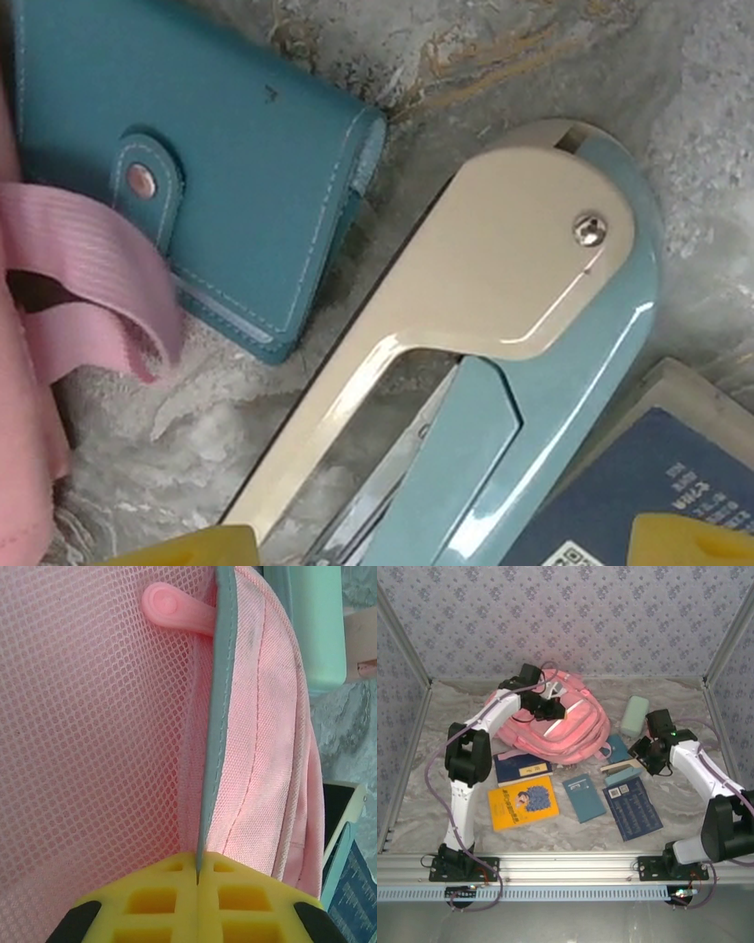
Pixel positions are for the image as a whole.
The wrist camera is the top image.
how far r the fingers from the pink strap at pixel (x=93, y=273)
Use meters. 0.133 m
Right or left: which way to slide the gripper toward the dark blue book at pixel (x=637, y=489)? right
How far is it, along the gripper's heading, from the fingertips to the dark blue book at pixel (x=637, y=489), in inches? 2.4 in
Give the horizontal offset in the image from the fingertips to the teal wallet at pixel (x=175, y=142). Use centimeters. left: 6.6 cm
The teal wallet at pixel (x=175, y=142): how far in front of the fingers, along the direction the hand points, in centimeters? 11.0 cm
